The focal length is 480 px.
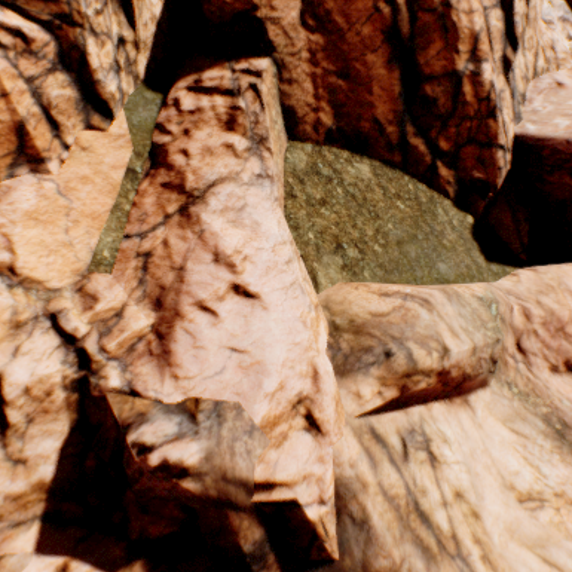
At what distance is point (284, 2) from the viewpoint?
1453 cm

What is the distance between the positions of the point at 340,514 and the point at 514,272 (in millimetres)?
11828

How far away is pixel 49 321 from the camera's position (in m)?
11.2

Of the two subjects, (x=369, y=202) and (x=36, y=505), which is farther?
(x=369, y=202)

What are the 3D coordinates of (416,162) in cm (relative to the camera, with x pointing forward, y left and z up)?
(1713, -491, 468)

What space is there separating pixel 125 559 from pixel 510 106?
756 inches

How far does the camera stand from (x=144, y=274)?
12.4m

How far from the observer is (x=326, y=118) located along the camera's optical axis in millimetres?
16137

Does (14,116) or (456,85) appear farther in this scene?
(456,85)

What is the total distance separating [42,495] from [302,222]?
9.50m

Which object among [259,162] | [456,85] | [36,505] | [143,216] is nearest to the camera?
[36,505]

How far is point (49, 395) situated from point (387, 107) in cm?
1346

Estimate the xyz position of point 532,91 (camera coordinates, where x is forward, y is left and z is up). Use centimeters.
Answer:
(2003, -1117, 884)

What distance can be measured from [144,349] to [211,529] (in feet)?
12.9

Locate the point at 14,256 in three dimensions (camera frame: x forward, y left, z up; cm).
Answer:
(1152, 636, 78)

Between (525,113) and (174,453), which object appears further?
(525,113)

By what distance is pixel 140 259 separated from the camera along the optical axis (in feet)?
41.5

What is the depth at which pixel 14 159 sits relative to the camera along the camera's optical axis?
39.1 feet

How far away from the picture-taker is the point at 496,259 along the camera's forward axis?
17.6 metres

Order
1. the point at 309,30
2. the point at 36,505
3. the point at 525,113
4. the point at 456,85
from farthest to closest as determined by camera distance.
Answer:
1. the point at 525,113
2. the point at 456,85
3. the point at 309,30
4. the point at 36,505

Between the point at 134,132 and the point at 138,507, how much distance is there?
10037 millimetres

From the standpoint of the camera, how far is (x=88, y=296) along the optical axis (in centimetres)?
1187

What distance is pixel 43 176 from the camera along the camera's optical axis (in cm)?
1246
